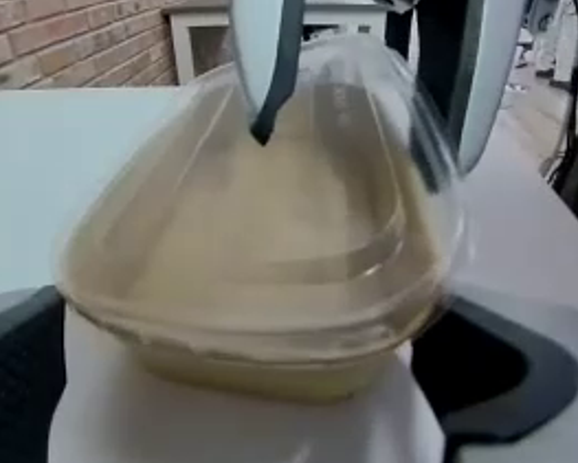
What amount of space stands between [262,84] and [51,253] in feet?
0.47

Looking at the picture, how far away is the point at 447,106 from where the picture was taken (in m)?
0.12

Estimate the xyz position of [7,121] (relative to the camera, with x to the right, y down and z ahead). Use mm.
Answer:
(-308, -102, 274)

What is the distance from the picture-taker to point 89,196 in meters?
0.19

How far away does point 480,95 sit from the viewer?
0.12m

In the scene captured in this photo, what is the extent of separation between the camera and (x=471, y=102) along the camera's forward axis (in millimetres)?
116

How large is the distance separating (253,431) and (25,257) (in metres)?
0.15

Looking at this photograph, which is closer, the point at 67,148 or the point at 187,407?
the point at 187,407

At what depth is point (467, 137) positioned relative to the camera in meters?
0.12

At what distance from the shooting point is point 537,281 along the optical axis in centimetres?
15.8

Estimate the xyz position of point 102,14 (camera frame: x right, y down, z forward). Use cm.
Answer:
(-50.5, -56.6, 67.3)

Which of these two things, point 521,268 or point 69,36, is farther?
point 69,36

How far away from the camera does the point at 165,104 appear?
0.981 feet

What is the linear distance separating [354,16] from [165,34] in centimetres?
72.8

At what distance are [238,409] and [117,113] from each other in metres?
0.29

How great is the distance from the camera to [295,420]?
0.12 metres

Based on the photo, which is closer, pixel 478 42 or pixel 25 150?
pixel 478 42
